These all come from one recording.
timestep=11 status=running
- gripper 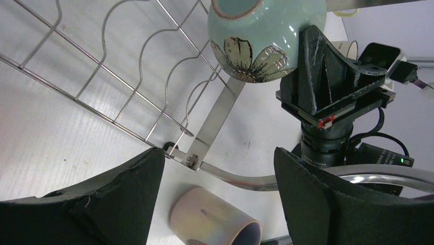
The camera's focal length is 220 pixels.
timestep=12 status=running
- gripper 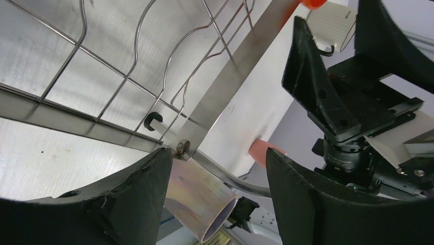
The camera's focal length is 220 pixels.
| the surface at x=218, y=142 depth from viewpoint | 48.4 centimeters |
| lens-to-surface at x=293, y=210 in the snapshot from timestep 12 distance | 9.3 centimeters |
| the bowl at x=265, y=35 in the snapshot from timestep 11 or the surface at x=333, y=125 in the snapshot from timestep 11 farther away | The surface at x=333, y=125 in the snapshot from timestep 11 |
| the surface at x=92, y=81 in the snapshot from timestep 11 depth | 23.0 centimeters |
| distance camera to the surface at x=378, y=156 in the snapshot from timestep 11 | 25.8 centimeters |
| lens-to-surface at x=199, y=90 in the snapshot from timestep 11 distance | 34.0 centimeters |
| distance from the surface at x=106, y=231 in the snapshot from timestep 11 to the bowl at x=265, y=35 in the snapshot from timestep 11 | 18.3 centimeters |
